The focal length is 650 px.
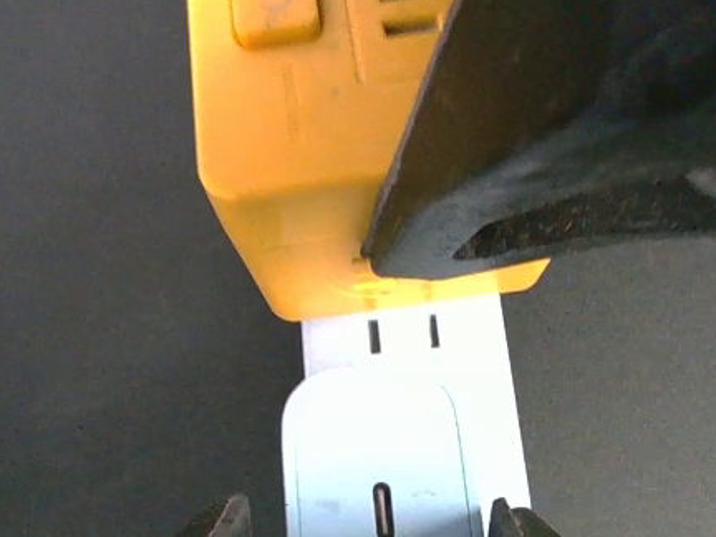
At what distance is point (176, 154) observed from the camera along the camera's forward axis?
0.630ft

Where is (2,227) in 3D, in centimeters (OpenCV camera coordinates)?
(-10.3, -1.2, 19.0)

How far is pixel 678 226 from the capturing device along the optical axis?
80 millimetres

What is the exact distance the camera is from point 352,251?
106 mm

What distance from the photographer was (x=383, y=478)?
0.091 metres

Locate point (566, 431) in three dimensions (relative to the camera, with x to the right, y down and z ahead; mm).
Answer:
(51, 40, 157)

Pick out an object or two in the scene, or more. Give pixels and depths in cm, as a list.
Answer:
- yellow socket block [300, 113]: 9.0 cm
- dark table [2, 246]: 18.8 cm
- white plug [382, 536]: 8.9 cm

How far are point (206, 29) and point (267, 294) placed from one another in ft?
0.156

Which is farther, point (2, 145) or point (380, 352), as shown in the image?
point (2, 145)

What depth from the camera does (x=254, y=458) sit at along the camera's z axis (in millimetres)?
162

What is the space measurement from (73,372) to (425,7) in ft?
0.438

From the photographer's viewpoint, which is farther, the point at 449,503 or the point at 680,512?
the point at 680,512

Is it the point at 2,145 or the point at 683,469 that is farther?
the point at 2,145

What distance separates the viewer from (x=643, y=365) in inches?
6.30

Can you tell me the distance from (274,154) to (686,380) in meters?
0.124

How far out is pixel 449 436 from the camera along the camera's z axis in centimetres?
9.3

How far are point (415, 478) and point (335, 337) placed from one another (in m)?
0.068

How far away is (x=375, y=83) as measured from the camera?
9.1 cm
